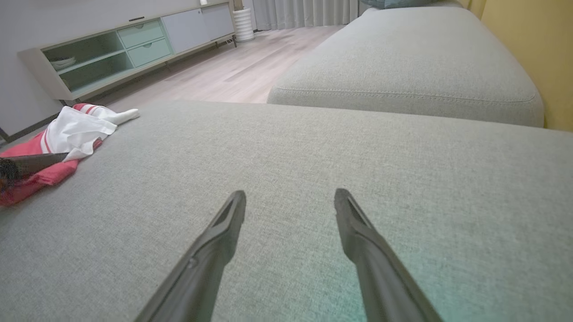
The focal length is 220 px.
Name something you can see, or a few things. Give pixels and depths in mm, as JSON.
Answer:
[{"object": "low sideboard", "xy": [134, 44], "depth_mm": 1836}, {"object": "pale wooden floor", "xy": [232, 71], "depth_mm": 1980}]

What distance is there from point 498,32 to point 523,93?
1.872 ft

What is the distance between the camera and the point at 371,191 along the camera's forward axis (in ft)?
0.566

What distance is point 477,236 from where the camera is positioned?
13.2 cm

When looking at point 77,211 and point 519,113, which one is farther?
point 519,113

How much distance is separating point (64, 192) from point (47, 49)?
2.015 metres

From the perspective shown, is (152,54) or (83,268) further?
(152,54)

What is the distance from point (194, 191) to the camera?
0.207 metres

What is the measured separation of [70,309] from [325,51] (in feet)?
2.312

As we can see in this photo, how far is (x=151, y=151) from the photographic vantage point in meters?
0.282

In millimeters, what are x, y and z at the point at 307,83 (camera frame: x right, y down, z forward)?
(48, -221, 506)

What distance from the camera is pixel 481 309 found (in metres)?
0.104

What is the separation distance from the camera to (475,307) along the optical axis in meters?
0.105

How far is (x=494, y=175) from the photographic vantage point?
0.168 meters

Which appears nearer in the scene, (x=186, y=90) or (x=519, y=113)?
(x=519, y=113)

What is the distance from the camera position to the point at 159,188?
21.9cm

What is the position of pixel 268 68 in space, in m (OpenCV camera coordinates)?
(-0.155, -0.967, 1.909)

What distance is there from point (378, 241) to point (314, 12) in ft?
13.177
